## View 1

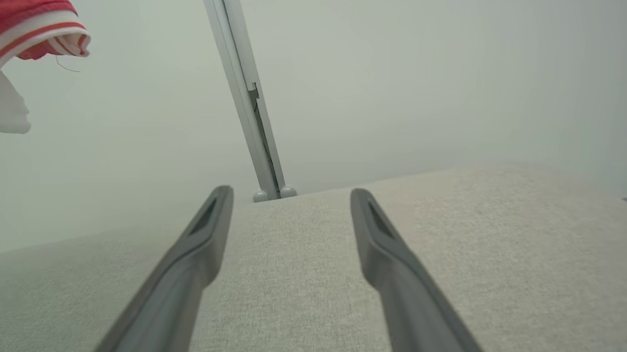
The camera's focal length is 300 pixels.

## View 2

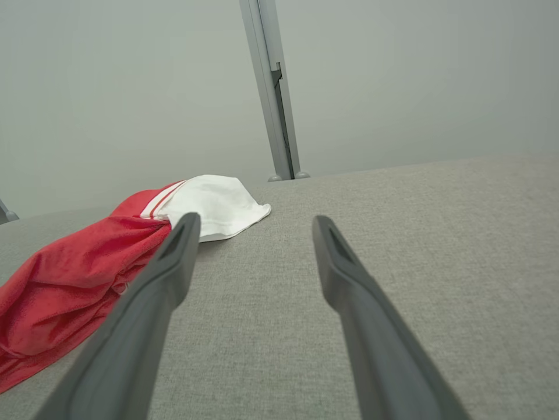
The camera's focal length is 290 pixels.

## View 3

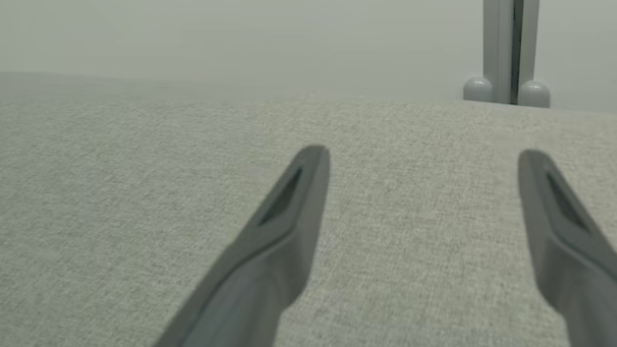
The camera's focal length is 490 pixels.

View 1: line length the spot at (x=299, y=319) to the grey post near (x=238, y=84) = 53.6 centimeters
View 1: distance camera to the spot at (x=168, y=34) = 59.4 centimeters
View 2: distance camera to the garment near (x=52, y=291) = 20.2 centimeters
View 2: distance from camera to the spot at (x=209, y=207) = 30.0 centimeters
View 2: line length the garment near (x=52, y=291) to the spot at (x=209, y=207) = 15.3 centimeters
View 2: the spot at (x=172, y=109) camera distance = 67.4 centimeters
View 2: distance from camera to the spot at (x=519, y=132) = 61.3 centimeters
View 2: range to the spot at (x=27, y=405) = 18.1 centimeters
